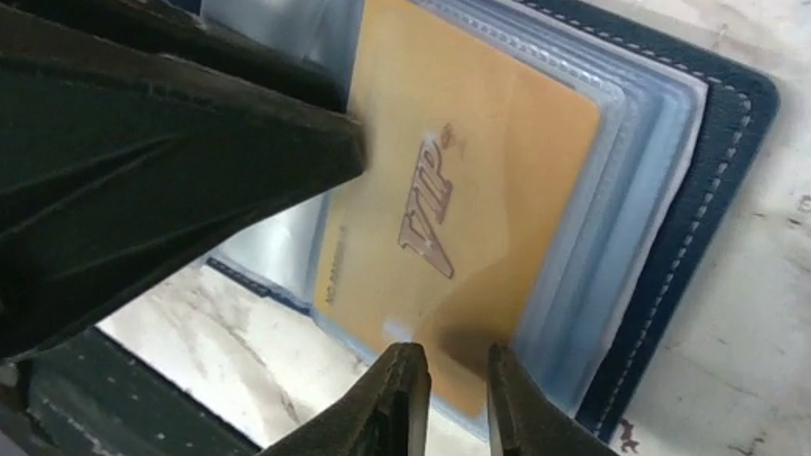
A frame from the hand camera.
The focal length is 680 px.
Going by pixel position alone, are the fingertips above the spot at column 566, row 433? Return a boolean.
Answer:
True
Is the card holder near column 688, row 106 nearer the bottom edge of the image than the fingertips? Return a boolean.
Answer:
False
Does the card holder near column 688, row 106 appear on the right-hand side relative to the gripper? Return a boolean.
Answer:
True
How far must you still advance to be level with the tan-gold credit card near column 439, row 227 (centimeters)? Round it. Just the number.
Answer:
2
